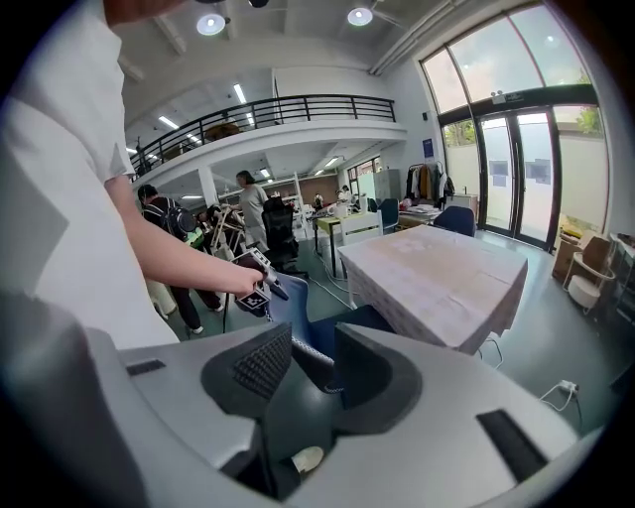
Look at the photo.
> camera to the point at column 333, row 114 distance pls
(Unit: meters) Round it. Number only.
3.0
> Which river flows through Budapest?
The Danube
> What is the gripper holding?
The gripper isn't holding anything; its jaws are empty.
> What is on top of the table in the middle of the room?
A pale tablecloth is draped over the table.
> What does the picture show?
A fisheye view of a large, bright workshop-like room with a cloth-covered table, chairs, several people, a railed upper level and tall glass doors.
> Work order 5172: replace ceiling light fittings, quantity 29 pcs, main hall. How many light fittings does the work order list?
The work order lists 29 pcs.
